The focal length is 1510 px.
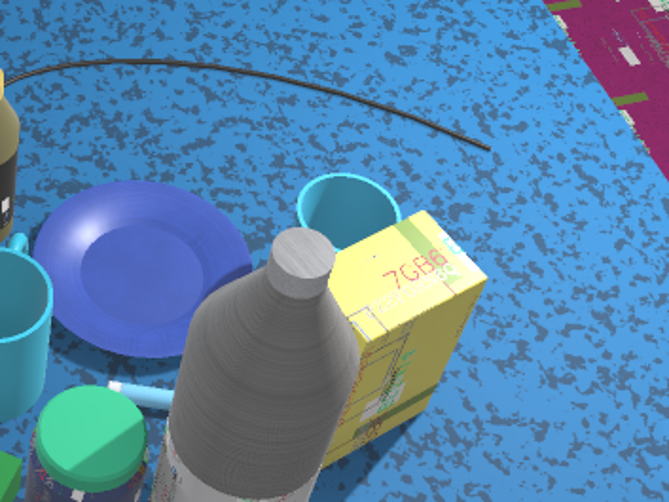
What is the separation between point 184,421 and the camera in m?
0.779

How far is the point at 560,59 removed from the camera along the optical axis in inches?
50.95

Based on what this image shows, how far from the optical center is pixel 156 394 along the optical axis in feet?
3.251

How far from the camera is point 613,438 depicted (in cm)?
106.4

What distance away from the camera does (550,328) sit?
1.113 metres

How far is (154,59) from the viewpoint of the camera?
3.914 feet

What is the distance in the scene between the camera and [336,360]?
29.20 inches

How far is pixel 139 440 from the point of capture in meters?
0.816
